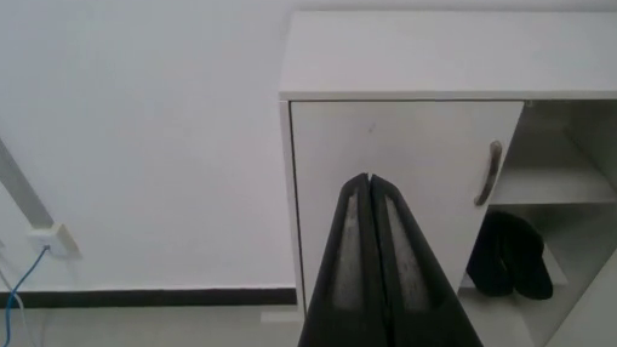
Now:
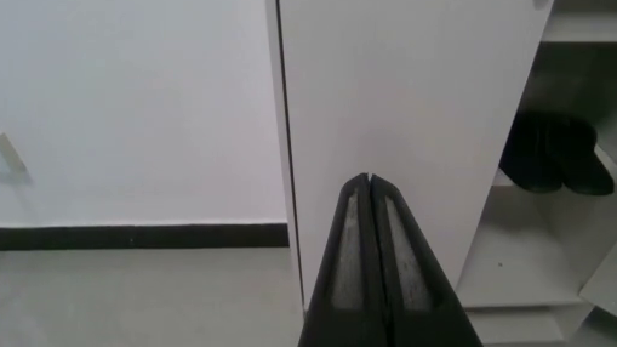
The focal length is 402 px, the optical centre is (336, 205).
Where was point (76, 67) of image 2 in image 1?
[127, 180]
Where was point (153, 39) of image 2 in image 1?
[190, 161]
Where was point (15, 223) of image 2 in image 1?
[65, 287]
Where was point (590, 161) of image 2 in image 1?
[538, 266]
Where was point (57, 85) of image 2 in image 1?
[110, 192]
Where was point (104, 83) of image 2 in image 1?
[149, 190]
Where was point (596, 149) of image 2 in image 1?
[544, 255]
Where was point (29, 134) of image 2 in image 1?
[84, 224]
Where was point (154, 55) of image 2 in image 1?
[190, 172]
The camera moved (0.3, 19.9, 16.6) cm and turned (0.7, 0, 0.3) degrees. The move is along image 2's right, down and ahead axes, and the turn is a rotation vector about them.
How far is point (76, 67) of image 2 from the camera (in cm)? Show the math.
Match in image 1: (127, 180)
Lens distortion: small
With the camera's turn undone = (127, 180) rotated by (-0.7, 0, -0.3) degrees = (127, 186)
Disparity in y = 186 − 67 = 119 px
Pixels from centre = 186 − 205 = -19 px
Depth = (focal length × move down − pixels from centre × move ahead) / disparity = (402 × 19.9 − (-19) × 16.6) / 119 = (7999.8 − (-315.4)) / 119 = 8315.2 / 119 = 69.9 cm
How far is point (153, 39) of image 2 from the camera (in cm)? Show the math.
Match in image 1: (190, 161)
Lens distortion: small
With the camera's turn undone = (190, 161) rotated by (-0.7, 0, -0.3) degrees = (190, 167)
Disparity in y = 167 − 39 = 128 px
Pixels from centre = 167 − 205 = -38 px
Depth = (focal length × move down − pixels from centre × move ahead) / disparity = (402 × 19.9 − (-38) × 16.6) / 128 = (7999.8 − (-630.8)) / 128 = 8630.6 / 128 = 67.4 cm
